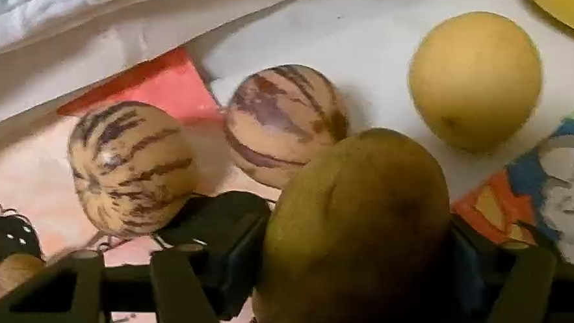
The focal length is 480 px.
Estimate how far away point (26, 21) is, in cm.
16.4
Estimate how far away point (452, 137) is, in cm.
19.3
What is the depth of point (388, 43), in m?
0.275
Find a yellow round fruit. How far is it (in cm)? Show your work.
Position in the image: (475, 73)
Edges: (438, 25), (514, 132)
Size in the image = sqrt((514 - 438)**2 + (132 - 25)**2) = 131 px
Physical size ~ 5.4 cm
Depth = focal length * physical size / size in the image = 480 * 5.4 / 131 = 19.8 cm
